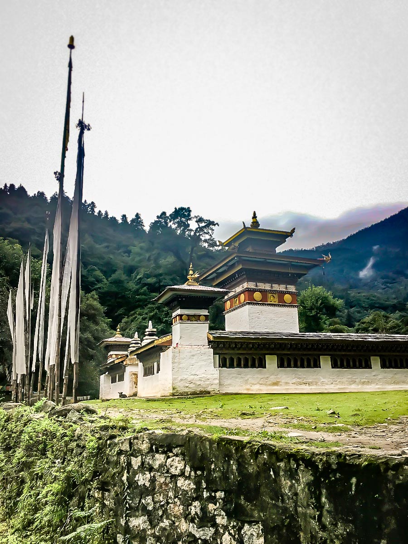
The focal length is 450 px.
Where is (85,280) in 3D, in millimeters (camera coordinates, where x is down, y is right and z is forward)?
(984, -13961, 53000)

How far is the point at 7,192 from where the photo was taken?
6975 centimetres

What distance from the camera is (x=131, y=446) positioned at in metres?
5.45

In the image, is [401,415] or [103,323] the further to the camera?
[103,323]

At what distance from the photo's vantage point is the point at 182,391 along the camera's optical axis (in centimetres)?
1498

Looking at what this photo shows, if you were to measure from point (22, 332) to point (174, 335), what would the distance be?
5292mm

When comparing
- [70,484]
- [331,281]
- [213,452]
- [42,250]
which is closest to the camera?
[213,452]

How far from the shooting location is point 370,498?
9.91 ft

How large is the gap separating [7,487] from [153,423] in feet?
13.1

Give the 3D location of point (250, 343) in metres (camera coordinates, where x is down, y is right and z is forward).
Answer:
(2.56, 1.67, 16.08)

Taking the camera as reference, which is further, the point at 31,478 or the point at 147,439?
the point at 31,478

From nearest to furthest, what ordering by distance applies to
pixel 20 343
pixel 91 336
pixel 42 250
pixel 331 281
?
1. pixel 20 343
2. pixel 91 336
3. pixel 42 250
4. pixel 331 281

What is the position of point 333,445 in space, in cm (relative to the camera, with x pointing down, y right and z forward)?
(164, 122, 427)

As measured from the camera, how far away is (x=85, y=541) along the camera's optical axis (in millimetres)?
5477

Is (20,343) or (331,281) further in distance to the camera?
(331,281)

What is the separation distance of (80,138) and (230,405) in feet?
28.2

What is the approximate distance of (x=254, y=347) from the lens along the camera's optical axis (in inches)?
637

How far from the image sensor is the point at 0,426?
1067 cm

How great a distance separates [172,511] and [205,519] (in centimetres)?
60

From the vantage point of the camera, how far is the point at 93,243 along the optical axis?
62906mm

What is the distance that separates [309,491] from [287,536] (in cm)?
44

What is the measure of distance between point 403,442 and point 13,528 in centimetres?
620

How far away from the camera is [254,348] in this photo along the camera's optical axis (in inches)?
637
